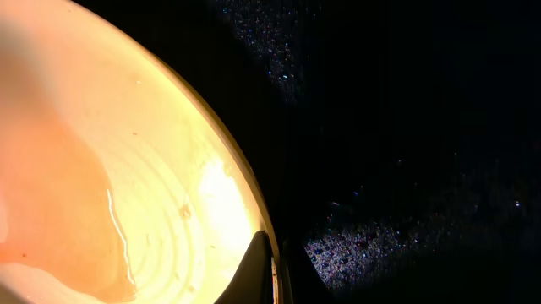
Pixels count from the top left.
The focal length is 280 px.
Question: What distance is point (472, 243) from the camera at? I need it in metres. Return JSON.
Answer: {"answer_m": 0.081}

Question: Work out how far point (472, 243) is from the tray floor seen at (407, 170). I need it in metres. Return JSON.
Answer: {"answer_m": 0.031}

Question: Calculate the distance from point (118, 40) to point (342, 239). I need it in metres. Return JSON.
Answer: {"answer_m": 0.099}

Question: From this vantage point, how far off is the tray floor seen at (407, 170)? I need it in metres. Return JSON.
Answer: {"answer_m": 0.079}

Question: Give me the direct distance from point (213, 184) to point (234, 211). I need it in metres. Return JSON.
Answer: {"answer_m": 0.012}

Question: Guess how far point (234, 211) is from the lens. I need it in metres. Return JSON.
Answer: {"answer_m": 0.095}

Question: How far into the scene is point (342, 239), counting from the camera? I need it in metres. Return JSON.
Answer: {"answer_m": 0.091}

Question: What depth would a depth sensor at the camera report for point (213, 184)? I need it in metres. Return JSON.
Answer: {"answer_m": 0.095}

